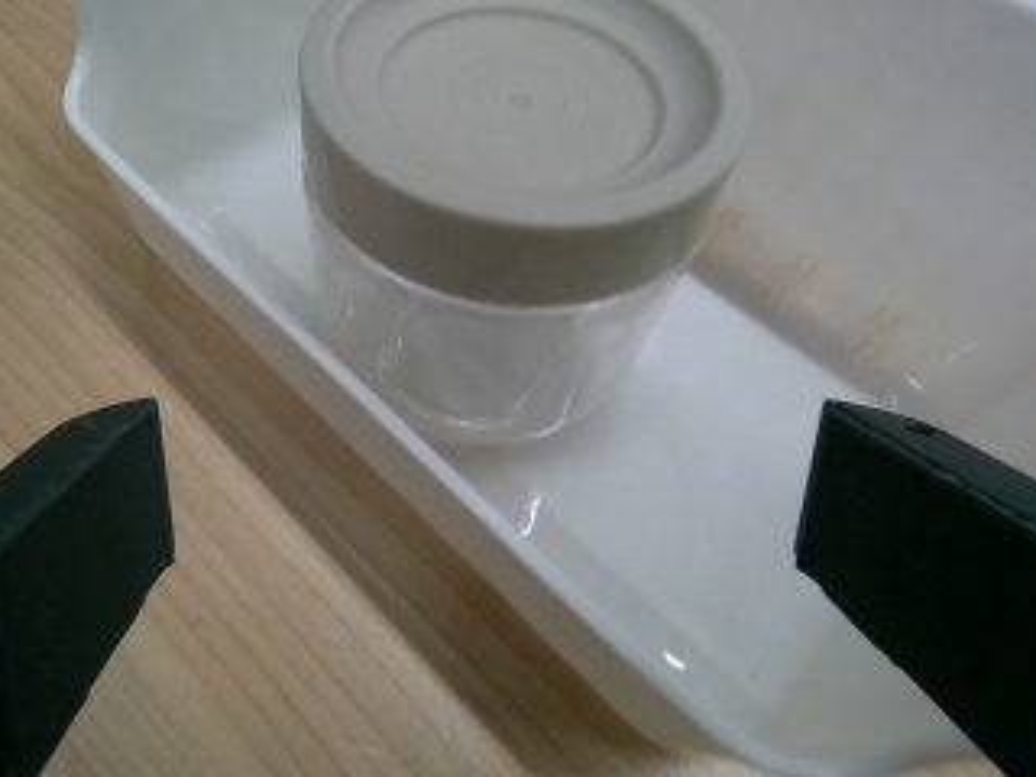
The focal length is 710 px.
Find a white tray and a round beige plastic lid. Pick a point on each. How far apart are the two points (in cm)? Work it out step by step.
White tray: pixel (895, 286), depth ≈ 18.5 cm
Round beige plastic lid: pixel (522, 124), depth ≈ 12.3 cm
Offset in the image plane ≈ 10.9 cm
Depth offset = 18.5 - 12.3 = 6.2 cm
Distance = √(offset in the image plane² + depth offset²) = √(10.9² + 6.2²) = 12.5 cm
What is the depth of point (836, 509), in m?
0.085
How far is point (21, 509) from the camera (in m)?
0.064
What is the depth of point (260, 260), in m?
0.215
